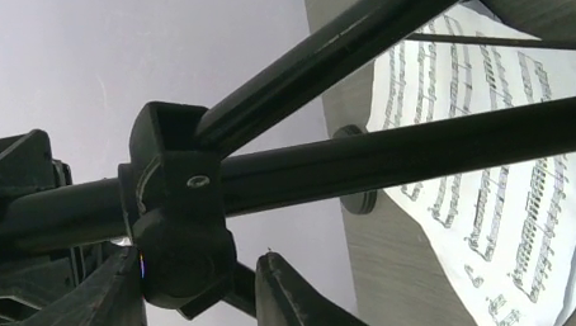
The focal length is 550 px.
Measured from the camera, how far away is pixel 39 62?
748 mm

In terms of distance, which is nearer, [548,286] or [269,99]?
[269,99]

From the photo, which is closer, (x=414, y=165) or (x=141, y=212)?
(x=141, y=212)

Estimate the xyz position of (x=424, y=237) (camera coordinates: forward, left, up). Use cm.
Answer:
(55.4, -13.0, -7.4)

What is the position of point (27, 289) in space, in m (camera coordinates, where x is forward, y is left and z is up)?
(0.158, 0.080, -0.039)

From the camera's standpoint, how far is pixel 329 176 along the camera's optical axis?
167mm

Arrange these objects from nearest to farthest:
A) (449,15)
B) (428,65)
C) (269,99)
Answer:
(269,99), (449,15), (428,65)

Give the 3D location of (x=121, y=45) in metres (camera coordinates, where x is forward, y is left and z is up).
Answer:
(0.778, 0.242, 0.171)

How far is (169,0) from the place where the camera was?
797mm

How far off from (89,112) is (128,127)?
0.197ft

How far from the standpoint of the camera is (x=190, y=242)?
13.8cm

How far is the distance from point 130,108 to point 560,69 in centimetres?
58.1

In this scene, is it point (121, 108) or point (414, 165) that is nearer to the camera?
point (414, 165)

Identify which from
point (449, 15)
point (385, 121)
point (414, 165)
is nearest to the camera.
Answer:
point (414, 165)

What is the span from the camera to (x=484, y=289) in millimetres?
462

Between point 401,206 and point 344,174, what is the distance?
0.42 m

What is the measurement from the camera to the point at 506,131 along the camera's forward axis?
0.18 m

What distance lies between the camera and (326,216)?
0.85 m

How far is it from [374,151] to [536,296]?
11.41 inches

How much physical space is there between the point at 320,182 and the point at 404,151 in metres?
0.03

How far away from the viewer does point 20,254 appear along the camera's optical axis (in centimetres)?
15.3

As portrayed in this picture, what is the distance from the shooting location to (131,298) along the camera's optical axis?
0.12 m

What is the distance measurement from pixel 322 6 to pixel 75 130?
37.9 centimetres
